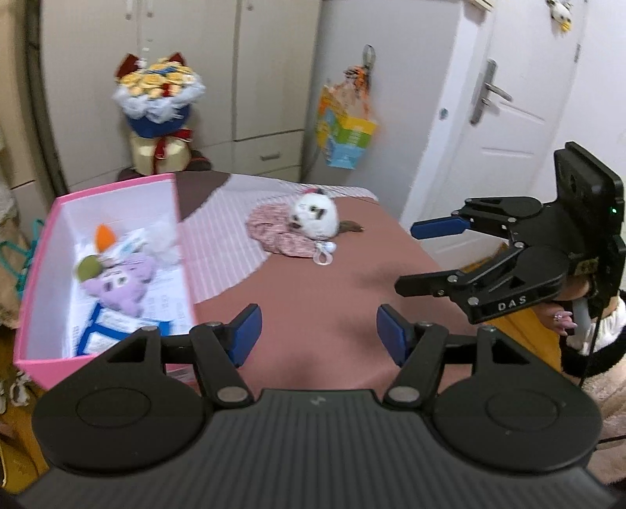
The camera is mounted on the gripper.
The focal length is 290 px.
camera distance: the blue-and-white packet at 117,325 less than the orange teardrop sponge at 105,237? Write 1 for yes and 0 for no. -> 1
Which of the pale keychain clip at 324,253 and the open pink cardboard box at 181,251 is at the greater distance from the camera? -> the pale keychain clip
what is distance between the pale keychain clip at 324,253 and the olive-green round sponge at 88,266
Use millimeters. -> about 368 millimeters
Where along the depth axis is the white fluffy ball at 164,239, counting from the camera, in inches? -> about 14.8 inches
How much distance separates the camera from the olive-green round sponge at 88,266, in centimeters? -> about 32.5 centimeters
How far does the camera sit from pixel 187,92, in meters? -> about 0.651 meters
